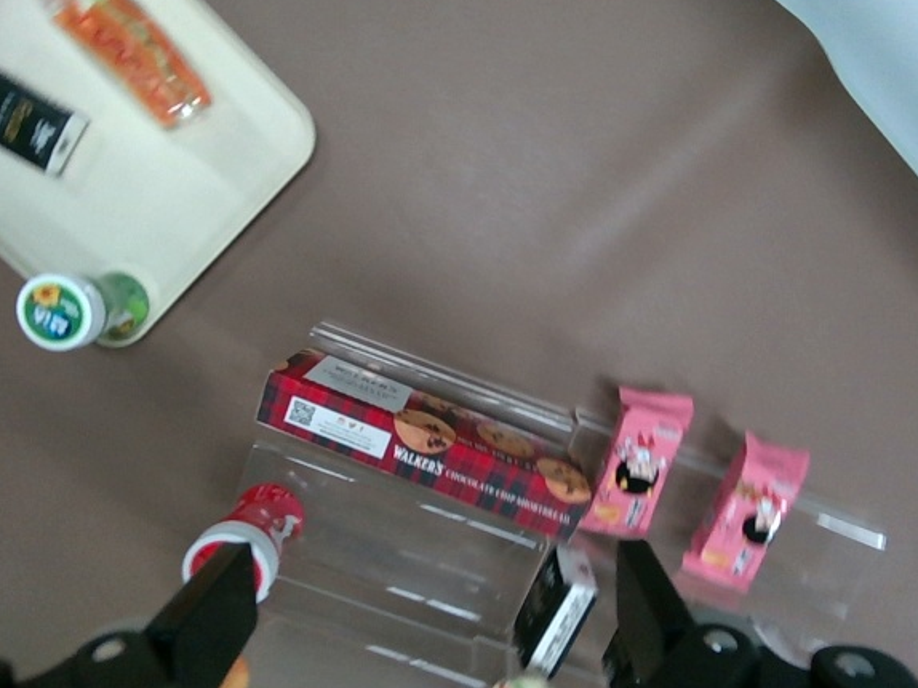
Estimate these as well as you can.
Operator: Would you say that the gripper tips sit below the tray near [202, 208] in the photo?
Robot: Yes.
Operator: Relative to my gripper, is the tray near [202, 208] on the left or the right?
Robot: Looks like left.
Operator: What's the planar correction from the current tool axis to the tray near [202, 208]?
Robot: The gripper should go 22.3 centimetres to the left and 11.2 centimetres up.
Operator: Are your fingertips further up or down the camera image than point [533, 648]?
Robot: In the camera image, the fingertips appear further up.
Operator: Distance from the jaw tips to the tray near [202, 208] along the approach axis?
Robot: Approximately 37.1 centimetres.
